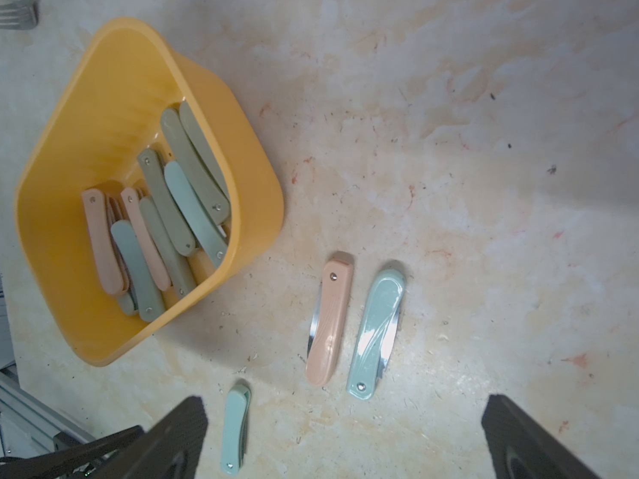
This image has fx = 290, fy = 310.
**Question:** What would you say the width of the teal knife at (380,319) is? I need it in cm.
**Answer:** 2.5 cm

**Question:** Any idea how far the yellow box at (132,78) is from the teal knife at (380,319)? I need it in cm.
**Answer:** 23.5 cm

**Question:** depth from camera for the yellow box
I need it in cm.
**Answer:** 20.2 cm

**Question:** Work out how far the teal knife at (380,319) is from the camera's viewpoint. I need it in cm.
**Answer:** 20.0 cm

